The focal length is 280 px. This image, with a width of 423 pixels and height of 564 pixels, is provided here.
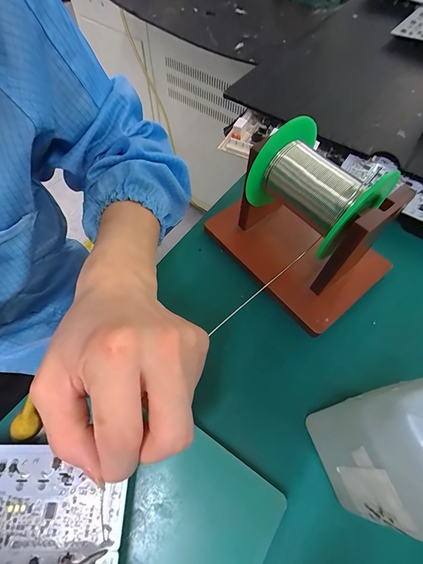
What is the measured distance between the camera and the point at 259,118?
0.334 meters

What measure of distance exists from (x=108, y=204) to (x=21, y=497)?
205 millimetres

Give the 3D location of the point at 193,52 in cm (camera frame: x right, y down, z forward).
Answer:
(-4.7, -59.2, 71.4)

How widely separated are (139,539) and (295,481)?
0.096m

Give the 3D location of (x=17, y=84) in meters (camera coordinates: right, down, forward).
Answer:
(-0.120, -0.123, 0.172)

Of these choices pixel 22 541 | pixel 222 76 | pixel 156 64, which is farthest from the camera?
pixel 156 64

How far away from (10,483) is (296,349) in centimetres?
19.7

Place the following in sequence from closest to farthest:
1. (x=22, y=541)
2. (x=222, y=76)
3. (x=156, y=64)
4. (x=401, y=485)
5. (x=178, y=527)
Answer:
1. (x=401, y=485)
2. (x=22, y=541)
3. (x=178, y=527)
4. (x=222, y=76)
5. (x=156, y=64)

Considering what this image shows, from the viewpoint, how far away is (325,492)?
0.167m

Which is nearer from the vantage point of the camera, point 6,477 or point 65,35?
point 6,477

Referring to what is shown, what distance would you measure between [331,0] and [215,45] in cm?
42.1

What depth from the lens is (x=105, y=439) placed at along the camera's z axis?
12.1 cm

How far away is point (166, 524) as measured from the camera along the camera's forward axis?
160mm

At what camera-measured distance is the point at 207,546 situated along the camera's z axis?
6.12 inches

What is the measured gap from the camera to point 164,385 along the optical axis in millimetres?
130

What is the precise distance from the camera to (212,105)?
78.2 centimetres

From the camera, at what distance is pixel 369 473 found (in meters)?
0.123

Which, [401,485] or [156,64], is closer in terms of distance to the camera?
[401,485]

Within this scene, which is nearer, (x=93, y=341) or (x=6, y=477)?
(x=93, y=341)

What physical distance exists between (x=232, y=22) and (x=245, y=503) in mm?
786

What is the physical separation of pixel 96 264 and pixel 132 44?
841 millimetres

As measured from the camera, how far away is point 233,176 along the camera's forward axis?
2.947 ft

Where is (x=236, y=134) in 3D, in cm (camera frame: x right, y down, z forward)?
(2.7, -16.4, 30.7)
